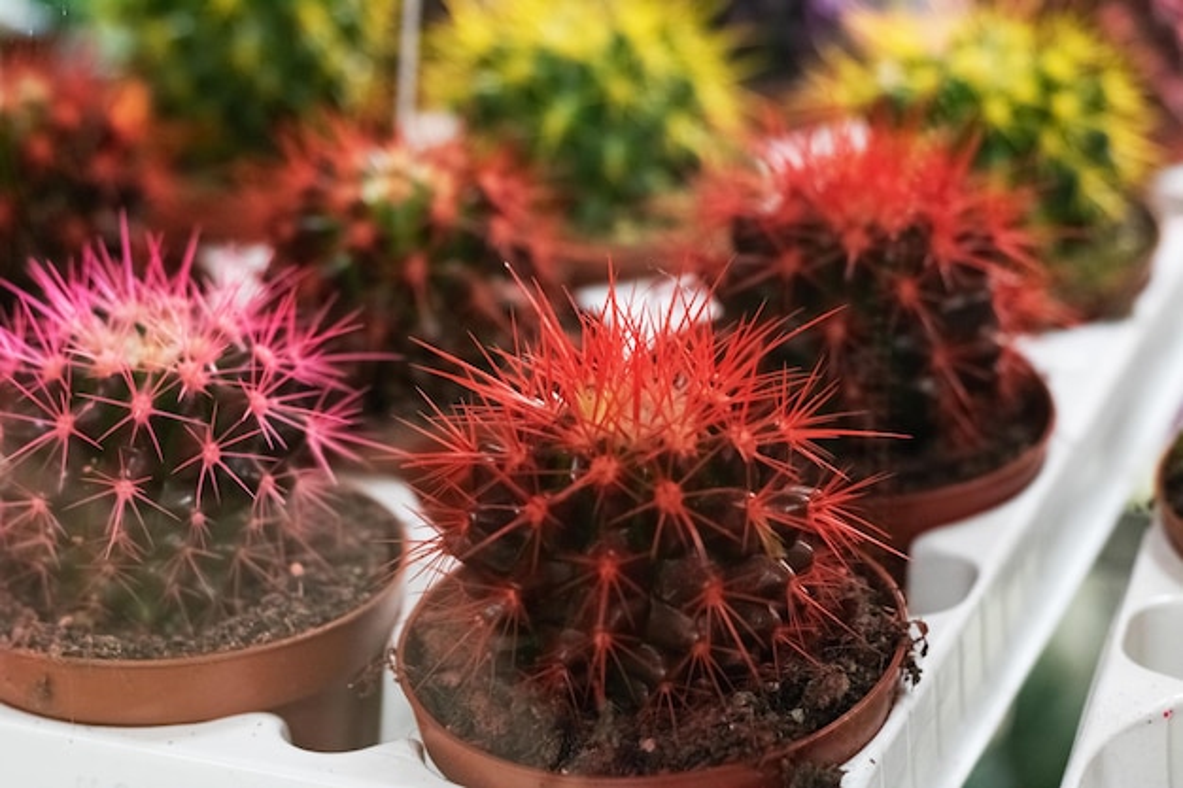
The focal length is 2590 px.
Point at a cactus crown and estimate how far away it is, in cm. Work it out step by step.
Position in the image: (639, 509)
Edge pixels: (428, 505), (855, 520)
Apparent size = sqrt((855 - 428)^2 + (520 - 505)^2) = 427 px
Physical size ≈ 4.6 cm
Depth = focal length * physical size / apparent size = 2590 * 4.6 / 427 = 27.9 cm
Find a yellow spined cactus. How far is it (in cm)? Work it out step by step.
Position in the image: (1010, 99)
Edge pixels: (836, 50), (1157, 155)
Apparent size = sqrt((1157 - 836)^2 + (155 - 50)^2) = 338 px
Physical size ≈ 5.5 cm
Depth = focal length * physical size / apparent size = 2590 * 5.5 / 338 = 42.1 cm
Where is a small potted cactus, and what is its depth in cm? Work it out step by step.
Position in the image: (894, 310)
Edge pixels: (796, 137), (1004, 499)
Apparent size = sqrt((1004 - 796)^2 + (499 - 137)^2) = 418 px
Physical size ≈ 5.5 cm
Depth = focal length * physical size / apparent size = 2590 * 5.5 / 418 = 34.1 cm
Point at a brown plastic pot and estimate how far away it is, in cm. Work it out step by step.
Position in the image: (970, 490)
Edge pixels: (889, 535), (1055, 420)
Apparent size = sqrt((1055 - 889)^2 + (535 - 420)^2) = 202 px
Physical size ≈ 2.6 cm
Depth = focal length * physical size / apparent size = 2590 * 2.6 / 202 = 33.3 cm
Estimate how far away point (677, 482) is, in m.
0.274
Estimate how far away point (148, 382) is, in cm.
30.2
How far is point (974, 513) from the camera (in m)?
0.339
